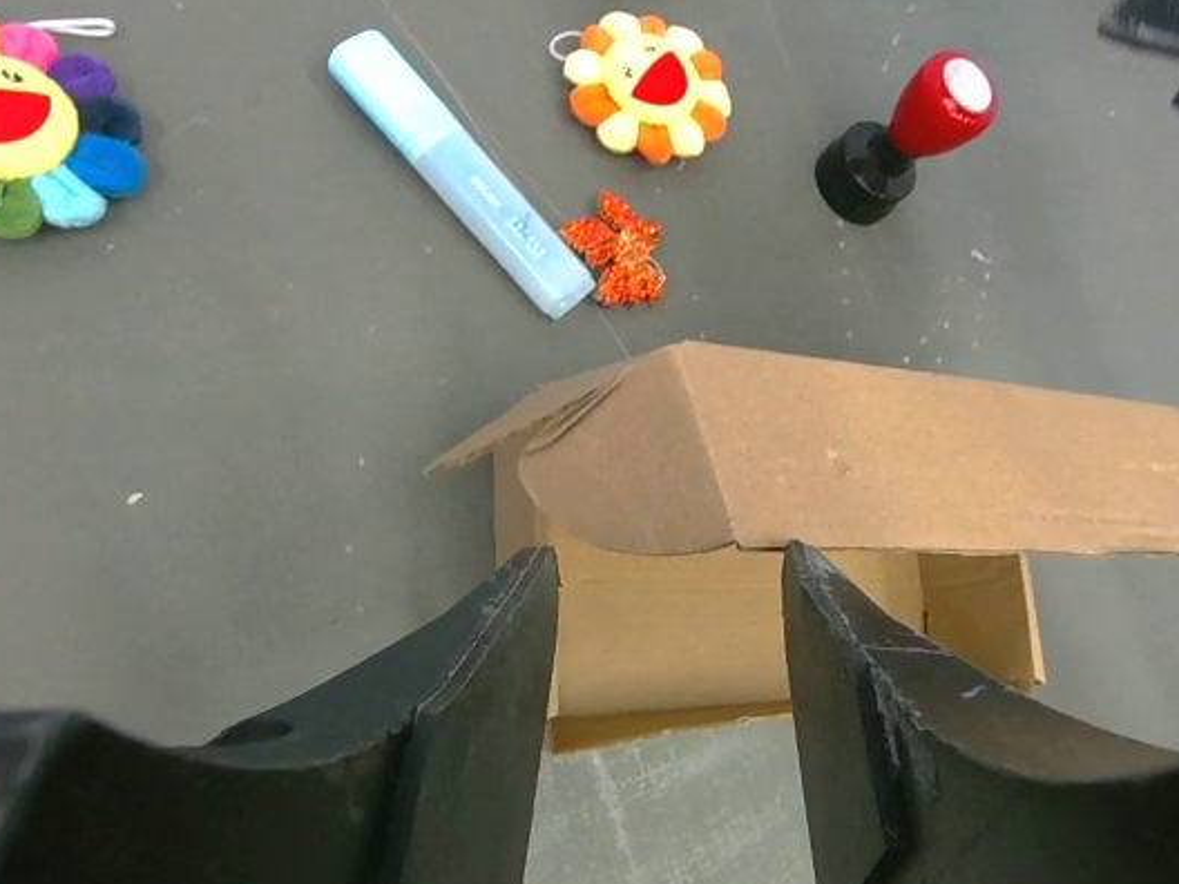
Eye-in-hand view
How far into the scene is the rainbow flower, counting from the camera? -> 0.244 m
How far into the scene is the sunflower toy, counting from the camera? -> 0.342 m
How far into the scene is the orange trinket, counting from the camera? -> 0.329 m
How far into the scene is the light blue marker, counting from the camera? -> 0.301 m
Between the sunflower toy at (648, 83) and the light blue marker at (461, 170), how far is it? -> 0.090 m
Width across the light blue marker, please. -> 0.022 m
